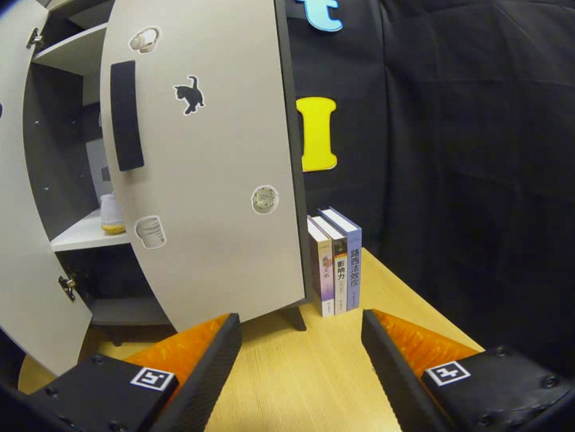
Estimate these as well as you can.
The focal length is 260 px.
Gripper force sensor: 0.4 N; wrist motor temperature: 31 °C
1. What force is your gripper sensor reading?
My gripper force sensor reads 0.4 N.
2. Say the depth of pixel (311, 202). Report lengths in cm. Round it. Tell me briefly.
93 cm or so.
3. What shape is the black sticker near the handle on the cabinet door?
It is shaped like a cat.
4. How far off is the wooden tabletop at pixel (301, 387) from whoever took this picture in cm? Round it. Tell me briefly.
I'd estimate 38 cm.
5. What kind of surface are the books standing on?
They are standing on a light wooden surface.
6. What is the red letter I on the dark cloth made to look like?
The letter I is yellow, not red.
